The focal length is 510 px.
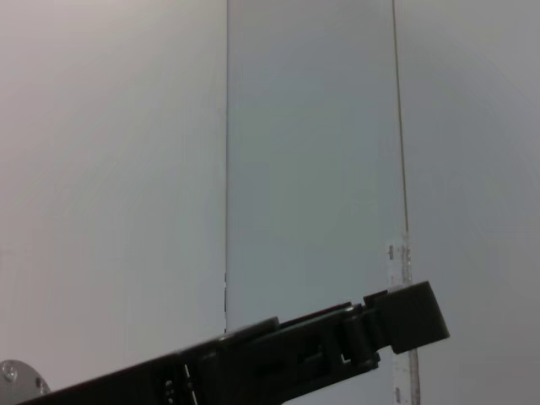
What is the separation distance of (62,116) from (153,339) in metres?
0.353

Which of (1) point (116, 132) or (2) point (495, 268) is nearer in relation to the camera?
(2) point (495, 268)

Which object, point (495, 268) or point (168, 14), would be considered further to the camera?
point (168, 14)

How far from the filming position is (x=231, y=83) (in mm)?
879

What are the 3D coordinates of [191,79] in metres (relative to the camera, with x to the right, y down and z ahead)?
(-0.142, -0.208, 0.857)

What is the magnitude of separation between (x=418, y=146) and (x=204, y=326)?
1.508 ft

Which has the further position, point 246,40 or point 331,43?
point 246,40

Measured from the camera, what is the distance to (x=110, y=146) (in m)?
0.769

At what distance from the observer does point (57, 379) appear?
689mm

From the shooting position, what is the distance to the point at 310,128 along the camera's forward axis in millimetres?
691

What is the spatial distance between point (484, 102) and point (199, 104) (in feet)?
1.646

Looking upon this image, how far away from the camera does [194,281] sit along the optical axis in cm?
81.8

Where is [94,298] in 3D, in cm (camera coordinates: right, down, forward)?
(-25.6, 13.4, 73.0)

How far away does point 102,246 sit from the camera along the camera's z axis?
746 millimetres

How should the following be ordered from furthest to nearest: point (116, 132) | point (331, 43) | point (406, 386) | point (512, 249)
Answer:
point (116, 132), point (331, 43), point (406, 386), point (512, 249)

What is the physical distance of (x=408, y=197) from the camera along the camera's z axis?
54.7cm

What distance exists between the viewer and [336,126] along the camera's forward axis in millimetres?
648

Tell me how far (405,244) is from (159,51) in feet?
1.713

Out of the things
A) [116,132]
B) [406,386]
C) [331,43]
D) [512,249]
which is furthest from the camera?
[116,132]

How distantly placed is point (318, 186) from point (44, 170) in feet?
1.249

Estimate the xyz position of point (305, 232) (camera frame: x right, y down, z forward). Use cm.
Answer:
(3.9, 3.9, 68.7)

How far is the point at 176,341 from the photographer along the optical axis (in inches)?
31.04

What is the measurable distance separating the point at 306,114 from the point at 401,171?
7.57 inches
